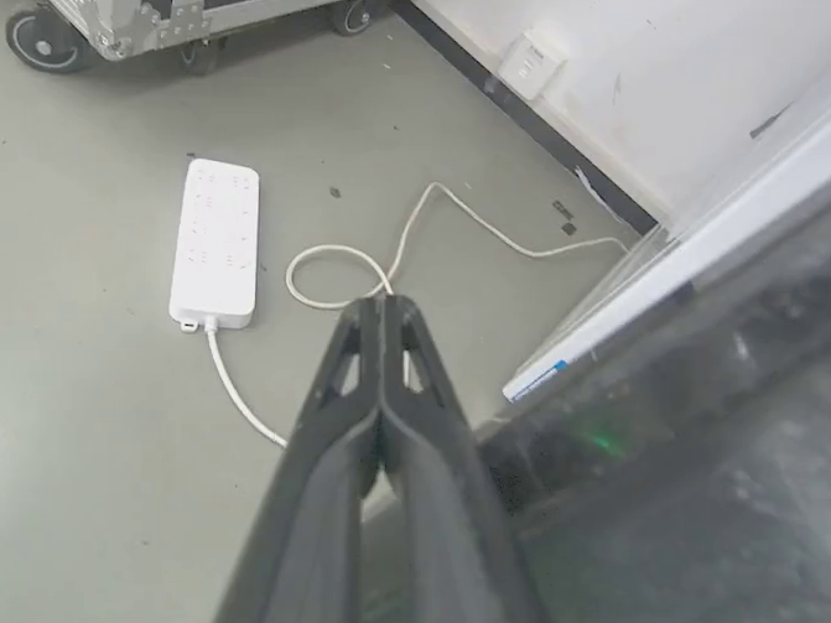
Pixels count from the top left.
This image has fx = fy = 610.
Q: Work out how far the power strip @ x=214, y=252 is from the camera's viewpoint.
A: Around 75.5 centimeters
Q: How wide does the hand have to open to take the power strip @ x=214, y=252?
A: Around 9.5 centimeters
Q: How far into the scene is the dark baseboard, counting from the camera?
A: Around 127.0 centimeters
